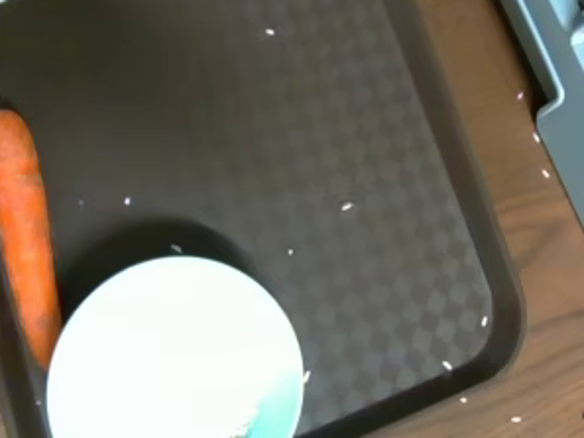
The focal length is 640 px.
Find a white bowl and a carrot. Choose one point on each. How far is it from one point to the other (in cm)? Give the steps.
White bowl: pixel (177, 307), depth ≈ 32.6 cm
Carrot: pixel (6, 160), depth ≈ 31.8 cm
Gap in the image plane ≈ 11.3 cm
Depth gap = 32.6 - 31.8 = 0.8 cm
Total distance = √(gap in the image plane² + depth gap²) = √(11.3² + 0.8²) = 11.3 cm
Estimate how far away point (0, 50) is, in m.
0.356
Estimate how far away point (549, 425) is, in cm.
40.3
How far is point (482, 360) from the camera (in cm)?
39.6
